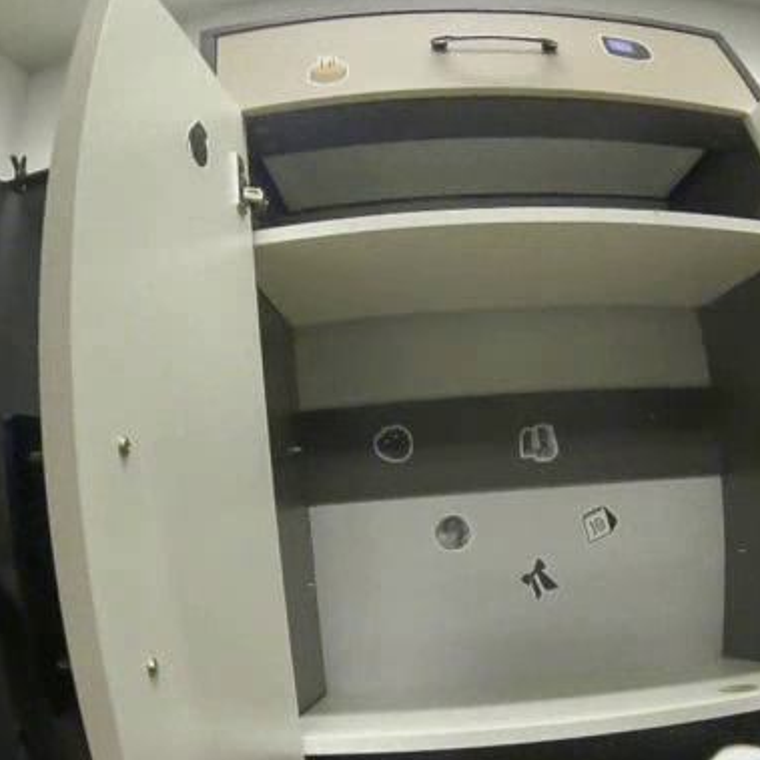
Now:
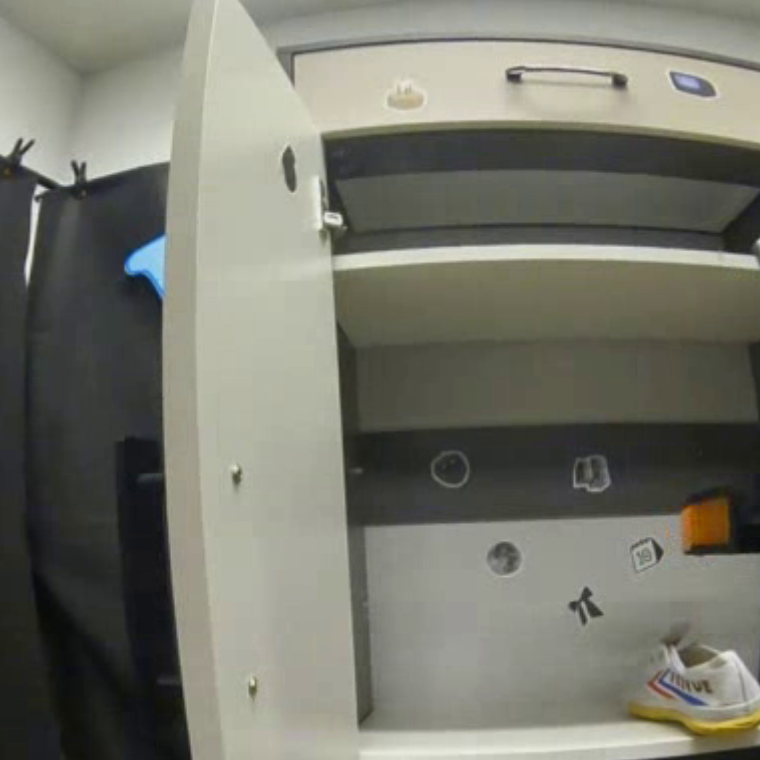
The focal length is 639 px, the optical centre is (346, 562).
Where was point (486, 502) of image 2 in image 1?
[432, 476]
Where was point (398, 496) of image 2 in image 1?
[341, 473]
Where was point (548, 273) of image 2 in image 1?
[478, 239]
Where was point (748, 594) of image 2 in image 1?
[708, 561]
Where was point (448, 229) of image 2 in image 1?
[383, 203]
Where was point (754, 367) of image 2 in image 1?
[704, 331]
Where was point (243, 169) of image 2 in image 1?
[142, 150]
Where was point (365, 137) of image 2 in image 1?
[289, 112]
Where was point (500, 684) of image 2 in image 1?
[455, 663]
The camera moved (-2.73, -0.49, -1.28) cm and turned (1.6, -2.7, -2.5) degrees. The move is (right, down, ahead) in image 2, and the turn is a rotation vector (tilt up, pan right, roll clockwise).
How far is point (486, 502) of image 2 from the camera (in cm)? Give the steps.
Same point in image 1: (432, 476)
Lens distortion: too large to triangulate
Depth: about 70.7 cm
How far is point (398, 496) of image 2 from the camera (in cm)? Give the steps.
Same point in image 1: (341, 473)
Lens distortion: too large to triangulate
Depth: about 72.1 cm
